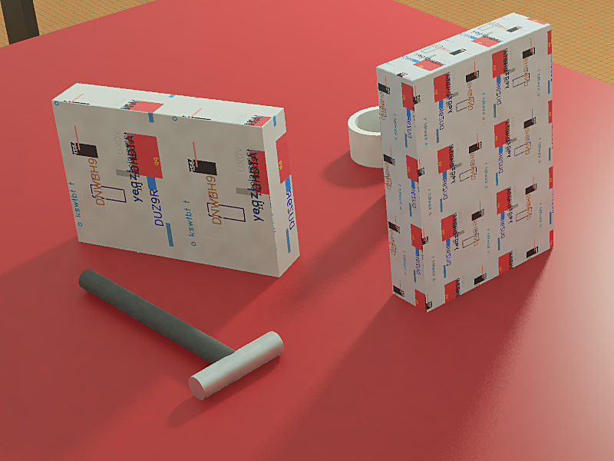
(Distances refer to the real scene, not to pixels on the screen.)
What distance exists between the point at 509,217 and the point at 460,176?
105 mm

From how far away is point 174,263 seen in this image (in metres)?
1.723

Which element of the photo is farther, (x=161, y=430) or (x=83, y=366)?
(x=83, y=366)

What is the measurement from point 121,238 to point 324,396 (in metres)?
0.421

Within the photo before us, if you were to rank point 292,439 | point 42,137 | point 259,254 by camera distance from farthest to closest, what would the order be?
point 42,137 → point 259,254 → point 292,439

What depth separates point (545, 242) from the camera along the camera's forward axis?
65.44 inches

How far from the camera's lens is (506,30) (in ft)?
5.041

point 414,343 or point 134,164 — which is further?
point 134,164

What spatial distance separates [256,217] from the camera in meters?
1.643

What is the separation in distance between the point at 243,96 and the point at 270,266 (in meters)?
0.543

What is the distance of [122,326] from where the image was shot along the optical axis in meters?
1.610

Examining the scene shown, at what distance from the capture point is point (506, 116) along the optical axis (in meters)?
1.546

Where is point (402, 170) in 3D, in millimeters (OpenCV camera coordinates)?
(102, -64, 1512)

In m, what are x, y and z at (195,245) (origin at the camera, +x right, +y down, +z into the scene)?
(-0.134, 0.018, 1.707)

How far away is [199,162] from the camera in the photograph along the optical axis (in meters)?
1.641

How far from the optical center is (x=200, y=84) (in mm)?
2205

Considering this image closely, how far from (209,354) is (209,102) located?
1.028 ft
